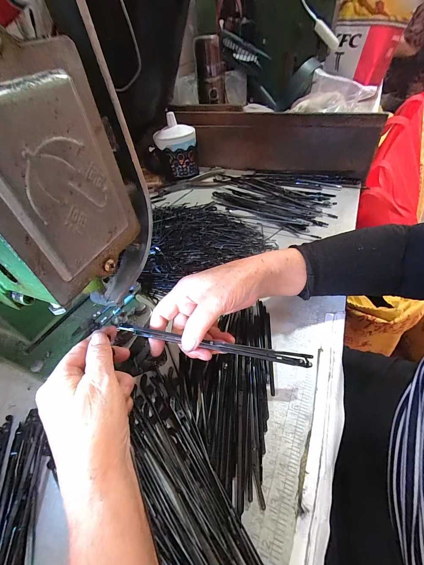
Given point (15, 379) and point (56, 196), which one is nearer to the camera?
point (56, 196)

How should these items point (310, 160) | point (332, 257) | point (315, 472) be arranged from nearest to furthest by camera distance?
point (315, 472) → point (332, 257) → point (310, 160)

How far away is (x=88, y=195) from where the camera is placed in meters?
0.154

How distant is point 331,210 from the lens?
1.484 ft

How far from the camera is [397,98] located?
146.9 centimetres

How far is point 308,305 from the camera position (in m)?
0.321

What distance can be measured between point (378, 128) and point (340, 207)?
16.1 cm

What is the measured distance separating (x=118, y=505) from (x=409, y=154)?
916mm

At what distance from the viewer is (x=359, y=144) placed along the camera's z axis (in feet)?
1.600

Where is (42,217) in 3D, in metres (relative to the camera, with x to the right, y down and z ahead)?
(-0.090, -0.035, 0.133)

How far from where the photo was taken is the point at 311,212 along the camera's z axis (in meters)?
0.450

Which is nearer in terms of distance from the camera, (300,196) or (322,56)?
(300,196)

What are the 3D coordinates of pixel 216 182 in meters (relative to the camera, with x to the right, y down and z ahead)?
(0.011, -0.222, 0.558)

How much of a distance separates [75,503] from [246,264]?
0.213m

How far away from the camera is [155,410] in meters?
0.254

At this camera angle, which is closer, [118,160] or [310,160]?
[118,160]

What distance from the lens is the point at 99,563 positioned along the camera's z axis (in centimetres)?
12.8

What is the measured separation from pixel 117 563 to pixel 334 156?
63.7 cm

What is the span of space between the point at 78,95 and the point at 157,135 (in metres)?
0.439

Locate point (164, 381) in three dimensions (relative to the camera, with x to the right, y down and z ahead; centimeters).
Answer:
(-5.1, 10.8, 27.2)

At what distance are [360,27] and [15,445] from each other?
1.328 m

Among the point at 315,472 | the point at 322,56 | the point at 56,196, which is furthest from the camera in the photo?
the point at 322,56

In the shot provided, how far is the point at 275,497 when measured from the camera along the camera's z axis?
0.660 ft
